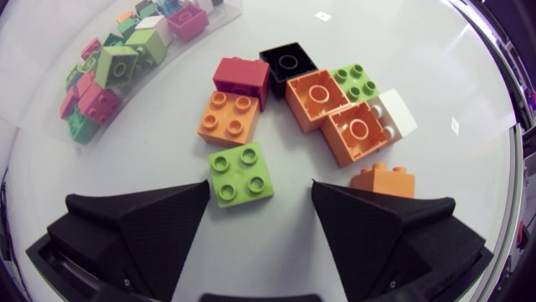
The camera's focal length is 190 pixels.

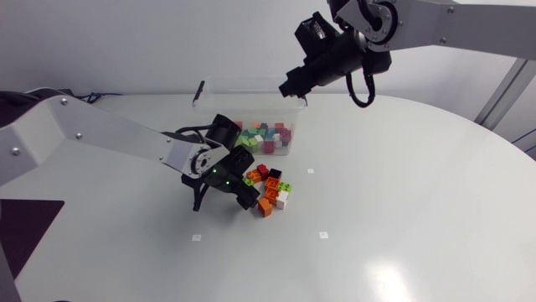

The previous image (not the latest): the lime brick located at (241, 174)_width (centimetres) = 3.2
